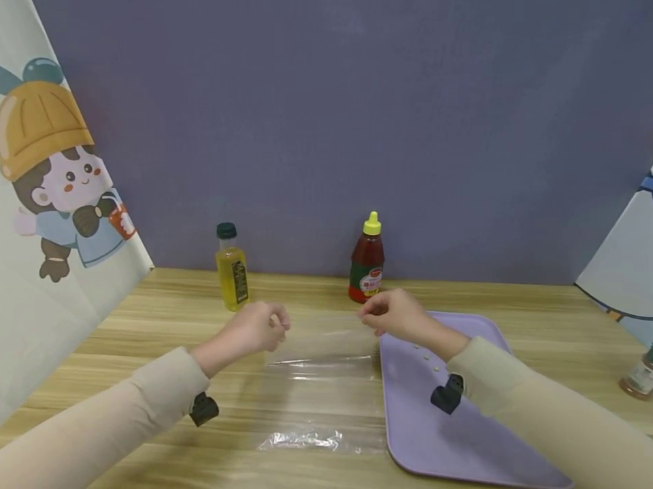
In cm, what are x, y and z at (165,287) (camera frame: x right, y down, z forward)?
(-35.8, 10.7, 69.5)

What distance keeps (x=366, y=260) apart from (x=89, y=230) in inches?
20.48

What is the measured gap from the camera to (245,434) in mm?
412

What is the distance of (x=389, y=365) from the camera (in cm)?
51.9

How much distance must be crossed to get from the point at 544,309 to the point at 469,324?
188mm

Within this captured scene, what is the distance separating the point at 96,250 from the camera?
0.59 meters

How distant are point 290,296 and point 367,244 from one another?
0.21 meters

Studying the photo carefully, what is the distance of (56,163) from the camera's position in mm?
490

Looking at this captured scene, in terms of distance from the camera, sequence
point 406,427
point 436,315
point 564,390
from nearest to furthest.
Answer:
1. point 564,390
2. point 406,427
3. point 436,315

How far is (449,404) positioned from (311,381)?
20.9 centimetres

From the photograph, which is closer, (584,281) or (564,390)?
(564,390)

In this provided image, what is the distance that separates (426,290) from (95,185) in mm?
718

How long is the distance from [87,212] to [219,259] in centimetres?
25.9

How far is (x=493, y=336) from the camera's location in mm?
575

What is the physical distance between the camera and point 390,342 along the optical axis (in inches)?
22.71

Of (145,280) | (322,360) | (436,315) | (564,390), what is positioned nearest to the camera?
(564,390)

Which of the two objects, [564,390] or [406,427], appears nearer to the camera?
[564,390]

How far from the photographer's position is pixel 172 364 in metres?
0.32

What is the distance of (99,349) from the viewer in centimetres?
53.1

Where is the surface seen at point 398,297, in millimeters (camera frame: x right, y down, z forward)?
(98, 80, 436)

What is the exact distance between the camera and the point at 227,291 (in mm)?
604

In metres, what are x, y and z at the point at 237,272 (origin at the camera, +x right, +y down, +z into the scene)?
(-0.167, 0.058, 0.592)

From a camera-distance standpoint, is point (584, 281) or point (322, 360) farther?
point (584, 281)
